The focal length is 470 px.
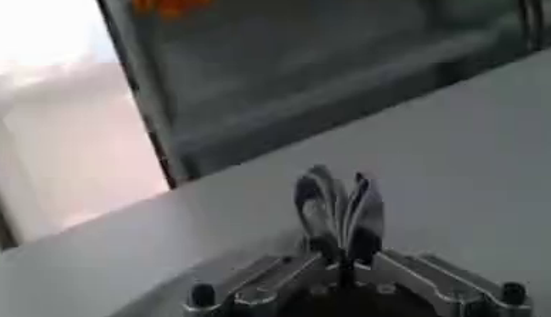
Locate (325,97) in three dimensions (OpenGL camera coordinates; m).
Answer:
(0.128, 0.153, -1.159)

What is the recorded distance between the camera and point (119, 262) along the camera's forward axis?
469 mm

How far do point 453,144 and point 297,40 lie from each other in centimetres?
108.3

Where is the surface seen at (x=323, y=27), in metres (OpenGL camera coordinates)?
(0.156, 0.423, -1.488)

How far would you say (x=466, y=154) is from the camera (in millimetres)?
442

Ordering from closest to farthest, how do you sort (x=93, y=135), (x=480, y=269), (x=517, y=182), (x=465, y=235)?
(x=480, y=269) → (x=465, y=235) → (x=517, y=182) → (x=93, y=135)

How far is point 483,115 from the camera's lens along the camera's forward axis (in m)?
0.513

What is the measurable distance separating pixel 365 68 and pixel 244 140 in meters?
0.468

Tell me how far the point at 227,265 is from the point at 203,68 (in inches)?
44.76

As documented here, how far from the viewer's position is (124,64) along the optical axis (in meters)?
0.971

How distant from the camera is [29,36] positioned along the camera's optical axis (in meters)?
1.556

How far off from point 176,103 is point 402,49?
701mm

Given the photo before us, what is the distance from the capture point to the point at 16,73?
158.9cm

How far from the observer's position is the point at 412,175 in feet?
1.438

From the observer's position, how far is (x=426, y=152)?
47.5 centimetres

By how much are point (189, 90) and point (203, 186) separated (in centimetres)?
92.3

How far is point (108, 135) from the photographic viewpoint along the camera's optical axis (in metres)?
1.670

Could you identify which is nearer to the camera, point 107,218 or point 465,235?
point 465,235

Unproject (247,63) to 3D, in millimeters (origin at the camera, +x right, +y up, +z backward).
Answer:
(-85, 301, -1477)

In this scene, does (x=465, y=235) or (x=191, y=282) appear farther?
(x=191, y=282)

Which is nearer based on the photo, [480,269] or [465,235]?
[480,269]

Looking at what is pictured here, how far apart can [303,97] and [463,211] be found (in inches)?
32.57

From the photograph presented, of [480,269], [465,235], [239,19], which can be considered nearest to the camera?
[480,269]
